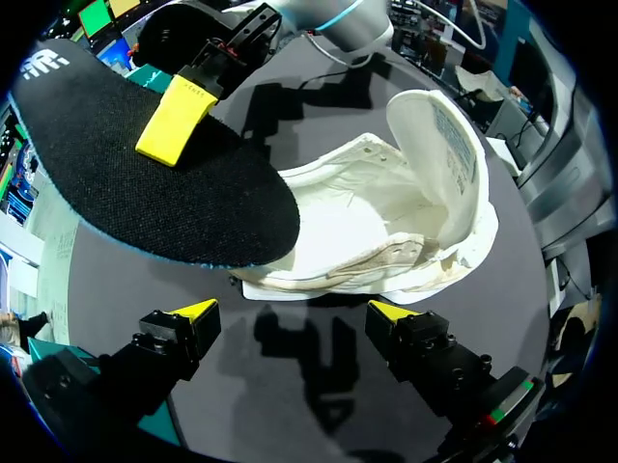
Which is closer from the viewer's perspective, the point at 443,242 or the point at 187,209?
the point at 187,209

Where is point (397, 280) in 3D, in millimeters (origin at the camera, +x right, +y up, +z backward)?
(72, -37, -140)

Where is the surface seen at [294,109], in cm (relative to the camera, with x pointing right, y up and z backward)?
(-1.3, 21.0, -30.9)

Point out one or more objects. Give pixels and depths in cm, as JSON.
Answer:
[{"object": "shoe", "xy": [406, 222], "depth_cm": 17.9}, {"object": "insole", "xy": [146, 184], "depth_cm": 6.2}]

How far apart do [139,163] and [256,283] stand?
0.097 meters

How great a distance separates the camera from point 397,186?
0.161m

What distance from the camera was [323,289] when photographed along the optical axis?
0.122m

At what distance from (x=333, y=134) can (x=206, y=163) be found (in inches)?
9.30

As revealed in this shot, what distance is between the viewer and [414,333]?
0.199ft

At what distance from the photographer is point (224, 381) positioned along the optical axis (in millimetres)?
160

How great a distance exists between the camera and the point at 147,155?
64 millimetres

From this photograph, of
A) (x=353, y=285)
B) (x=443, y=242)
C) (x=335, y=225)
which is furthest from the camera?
(x=335, y=225)

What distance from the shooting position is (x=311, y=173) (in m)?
0.144

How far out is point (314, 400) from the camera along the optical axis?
0.487 feet

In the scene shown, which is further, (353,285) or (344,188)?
(344,188)

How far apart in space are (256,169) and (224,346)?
0.578ft

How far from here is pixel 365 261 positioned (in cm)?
10.1

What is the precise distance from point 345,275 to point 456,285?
0.169 meters
